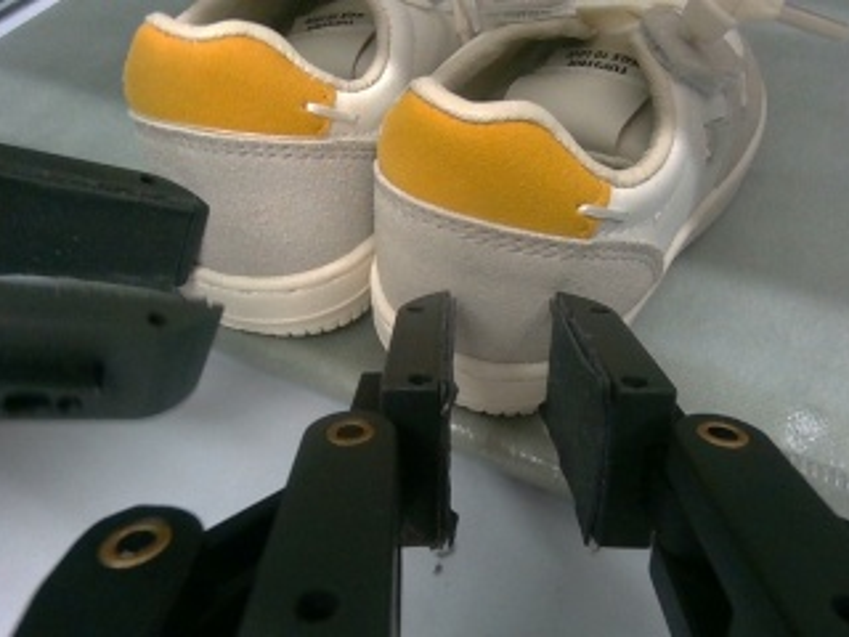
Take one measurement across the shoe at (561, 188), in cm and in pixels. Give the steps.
Physical size ≈ 5.1 cm
Edge pixels: (427, 77), (662, 272)
Size in pixels = √((662 - 427)² + (272 - 77)²) = 305 px
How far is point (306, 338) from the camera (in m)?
0.150
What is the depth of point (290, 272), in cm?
13.2
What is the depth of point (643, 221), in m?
0.090
